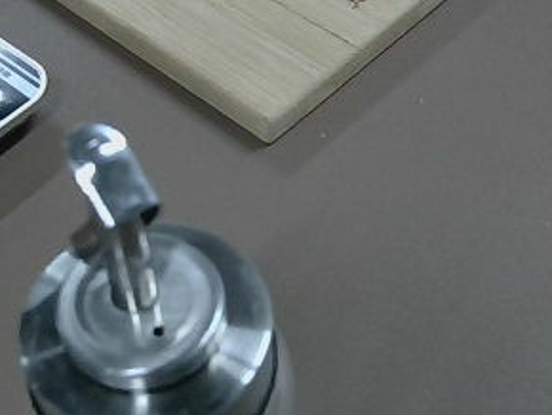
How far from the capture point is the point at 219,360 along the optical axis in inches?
6.46

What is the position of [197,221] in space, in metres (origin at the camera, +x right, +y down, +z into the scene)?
(-0.035, 0.006, 0.389)

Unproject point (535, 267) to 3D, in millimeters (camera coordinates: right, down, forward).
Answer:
(106, 25, 371)

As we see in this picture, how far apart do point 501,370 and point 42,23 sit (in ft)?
0.975

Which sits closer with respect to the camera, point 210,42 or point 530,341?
point 530,341

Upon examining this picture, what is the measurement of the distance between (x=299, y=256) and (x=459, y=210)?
0.240 ft

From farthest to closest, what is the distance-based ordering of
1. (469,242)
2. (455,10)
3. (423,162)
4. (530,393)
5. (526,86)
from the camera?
(455,10), (526,86), (423,162), (469,242), (530,393)

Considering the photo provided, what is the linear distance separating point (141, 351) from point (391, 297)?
8.51 inches

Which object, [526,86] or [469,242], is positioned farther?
[526,86]

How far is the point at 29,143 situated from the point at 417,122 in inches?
7.31

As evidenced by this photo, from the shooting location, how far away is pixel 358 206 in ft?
1.286

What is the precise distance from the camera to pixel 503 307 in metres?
0.359

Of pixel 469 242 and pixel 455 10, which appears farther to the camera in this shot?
pixel 455 10

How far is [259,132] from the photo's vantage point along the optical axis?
41.3 cm

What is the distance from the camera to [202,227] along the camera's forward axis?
387 millimetres

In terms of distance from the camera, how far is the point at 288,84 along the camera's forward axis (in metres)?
0.417

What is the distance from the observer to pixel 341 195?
0.396 metres

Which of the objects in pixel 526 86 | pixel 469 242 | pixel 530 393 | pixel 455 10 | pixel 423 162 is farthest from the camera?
pixel 455 10

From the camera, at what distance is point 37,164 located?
41.1 centimetres

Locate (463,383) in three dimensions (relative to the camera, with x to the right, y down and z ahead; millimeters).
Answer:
(71, 67, 339)

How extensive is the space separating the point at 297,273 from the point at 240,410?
20.6 cm

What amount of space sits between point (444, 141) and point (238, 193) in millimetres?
98

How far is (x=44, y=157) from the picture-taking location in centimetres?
41.5
